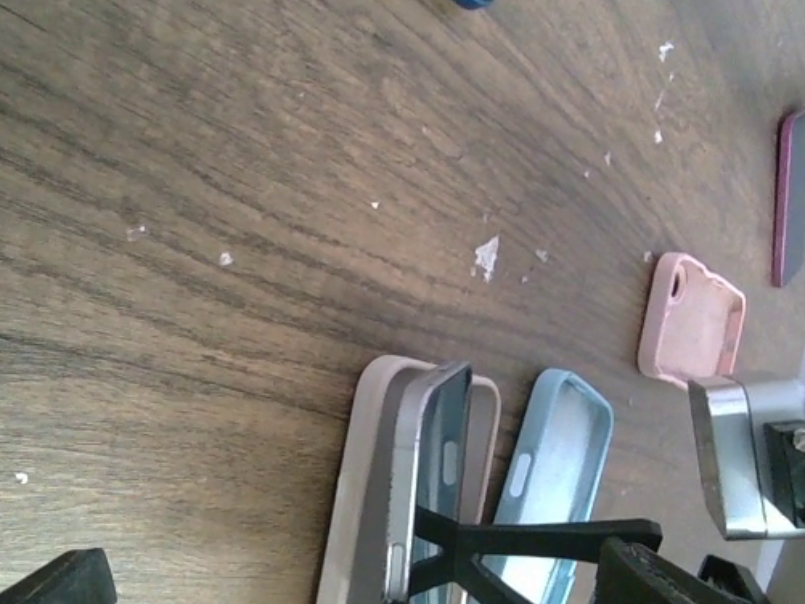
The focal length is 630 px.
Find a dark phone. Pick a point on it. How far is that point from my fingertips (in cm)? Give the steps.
Where the fingertips would meet: at (354, 583), depth ≈ 9.5 cm
Dark phone: at (799, 124), depth ≈ 51.9 cm
Forward = object depth − fingertip depth = 51.9 − 9.5 = 42.4 cm
Right of the fingertips ≈ 37.4 cm
Down from the fingertips ≈ -22.6 cm
Straight-line distance = √(forward² + right² + down²) = √(42.4² + 37.4² + (-22.6)²) = 60.9 cm
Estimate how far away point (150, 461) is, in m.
0.162
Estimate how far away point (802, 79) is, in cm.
54.5
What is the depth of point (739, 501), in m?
0.166
